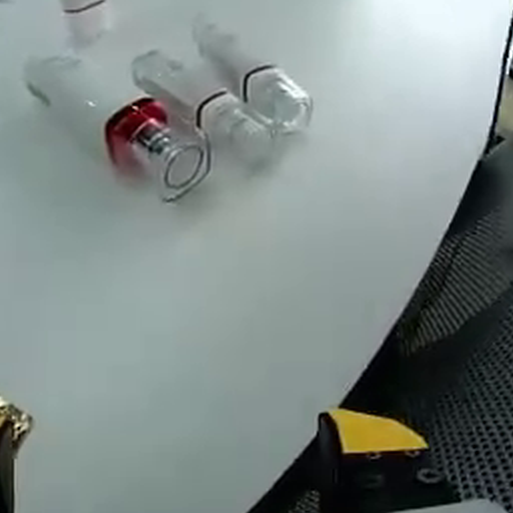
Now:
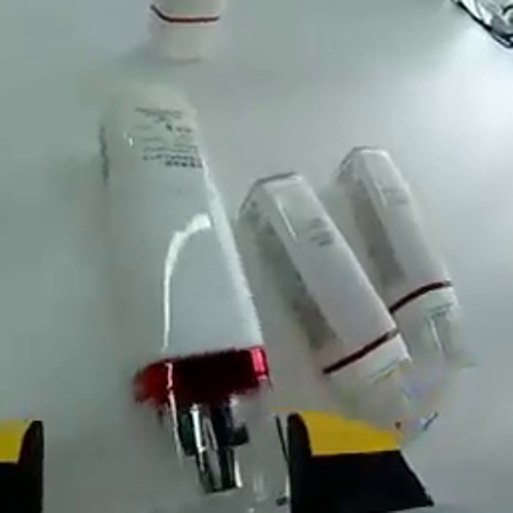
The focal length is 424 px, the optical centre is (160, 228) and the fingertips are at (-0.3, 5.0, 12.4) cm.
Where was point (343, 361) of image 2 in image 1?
[199, 111]
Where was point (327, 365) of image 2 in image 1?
[196, 120]
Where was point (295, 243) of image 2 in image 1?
[159, 75]
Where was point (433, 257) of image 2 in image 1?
[258, 58]
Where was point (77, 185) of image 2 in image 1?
[39, 120]
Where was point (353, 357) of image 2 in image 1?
[202, 106]
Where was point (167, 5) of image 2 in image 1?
[68, 3]
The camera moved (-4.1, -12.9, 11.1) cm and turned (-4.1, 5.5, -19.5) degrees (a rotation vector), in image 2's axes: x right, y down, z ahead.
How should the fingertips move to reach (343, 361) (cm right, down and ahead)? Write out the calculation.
Same point in image 1: (199, 111)
Lens distortion: too large to triangulate
Estimated depth ≈ 13.8 cm
Right of the camera ≈ 6.6 cm
Down from the camera ≈ 4.8 cm
From the fingertips = (right, down, depth) − fingertips = (6.6, 4.8, 13.8) − (-0.3, 5.0, 12.4) = (6.9, -0.2, 1.4) cm
If I closed now, would that point be between the fingertips? no
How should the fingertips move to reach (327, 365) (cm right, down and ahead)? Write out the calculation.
Same point in image 1: (196, 120)
Lens distortion: significant, but it mostly cancels in the depth
Corrected for the turn = (196, 120) rotated by (4.1, -5.5, 19.5) degrees = (196, 100)
Parallax in y = 100 − 365 = -265 px
Pixels from centre = 100 − 228 = -128 px
Depth = (focal length × move down − pixels from centre × move ahead) ÷ parallax = (424 × (-12.9) − (-128) × 11.1) ÷ (-265) = (-5469.6 − (-1420.8)) ÷ (-265) = -4048.8 ÷ (-265) = 15.3 cm
Right of the camera ≈ 6.6 cm
Down from the camera ≈ 5.4 cm
From the fingertips = (right, down, depth) − fingertips = (6.6, 5.4, 15.3) − (-0.3, 5.0, 12.4) = (6.9, 0.4, 2.9) cm
If I closed now, would that point be between the fingertips? no
